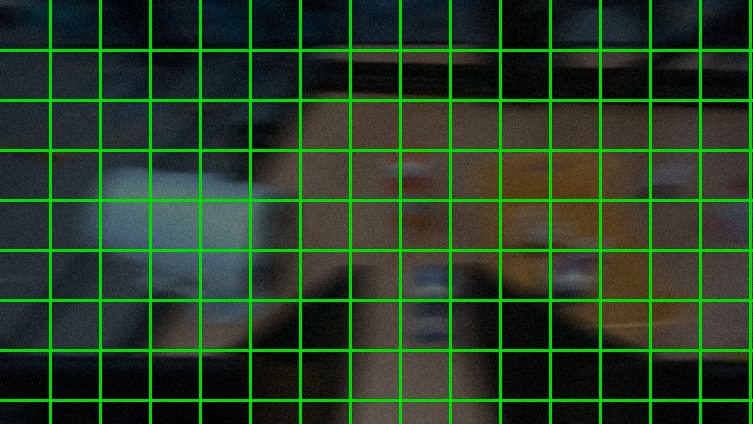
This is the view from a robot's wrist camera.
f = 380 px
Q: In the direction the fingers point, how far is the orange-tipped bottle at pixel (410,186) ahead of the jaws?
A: Roughly 31cm.
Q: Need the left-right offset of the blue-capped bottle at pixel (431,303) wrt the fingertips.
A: Should be 3cm to the right.
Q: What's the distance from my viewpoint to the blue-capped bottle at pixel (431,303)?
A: It's roughly 32cm from the lens.
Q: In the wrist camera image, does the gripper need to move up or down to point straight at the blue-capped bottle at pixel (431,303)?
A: Down, toward the blue-capped bottle at pixel (431,303).
